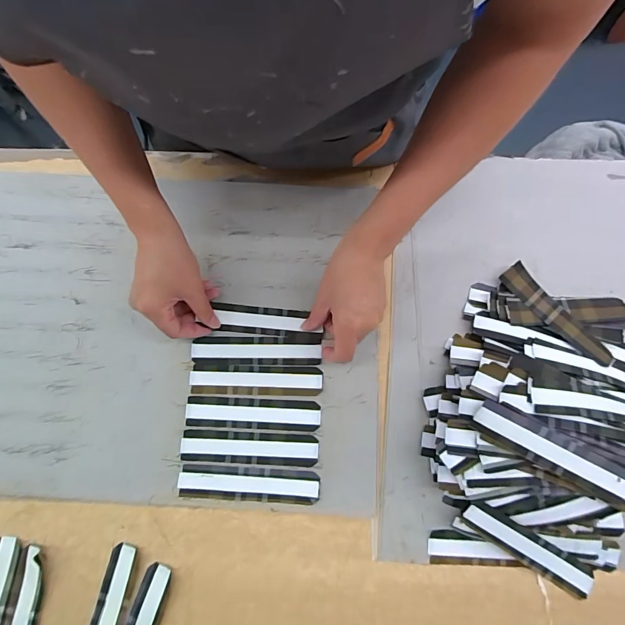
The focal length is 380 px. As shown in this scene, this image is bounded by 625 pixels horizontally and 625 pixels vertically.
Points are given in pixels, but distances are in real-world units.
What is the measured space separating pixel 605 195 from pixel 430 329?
282mm

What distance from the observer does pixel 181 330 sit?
1.297ft

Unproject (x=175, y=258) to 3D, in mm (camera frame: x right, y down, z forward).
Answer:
(-131, -51, 365)

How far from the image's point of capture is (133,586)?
367mm

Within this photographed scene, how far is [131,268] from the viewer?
446 millimetres

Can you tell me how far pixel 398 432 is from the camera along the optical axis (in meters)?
0.405

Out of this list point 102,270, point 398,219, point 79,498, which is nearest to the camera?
point 398,219

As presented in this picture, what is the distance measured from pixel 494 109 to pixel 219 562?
18.47 inches

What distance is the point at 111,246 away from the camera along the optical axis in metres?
0.448

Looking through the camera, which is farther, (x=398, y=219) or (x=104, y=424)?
(x=104, y=424)

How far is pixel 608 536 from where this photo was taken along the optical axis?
0.378 metres

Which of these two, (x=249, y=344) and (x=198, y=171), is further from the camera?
(x=198, y=171)

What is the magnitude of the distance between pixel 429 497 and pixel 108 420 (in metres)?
0.345

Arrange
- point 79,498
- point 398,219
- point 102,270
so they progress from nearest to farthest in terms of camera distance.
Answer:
1. point 398,219
2. point 79,498
3. point 102,270

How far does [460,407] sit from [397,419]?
71 millimetres

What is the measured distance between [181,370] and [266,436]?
0.117 meters

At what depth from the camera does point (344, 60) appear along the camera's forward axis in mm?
212

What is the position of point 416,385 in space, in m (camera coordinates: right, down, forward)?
(0.113, 0.080, 0.417)

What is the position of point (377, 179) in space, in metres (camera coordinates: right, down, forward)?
(0.080, -0.163, 0.470)

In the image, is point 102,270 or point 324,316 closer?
point 324,316

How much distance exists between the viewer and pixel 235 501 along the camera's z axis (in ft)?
1.268

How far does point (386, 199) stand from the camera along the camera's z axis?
0.339 meters

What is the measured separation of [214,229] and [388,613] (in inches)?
17.30
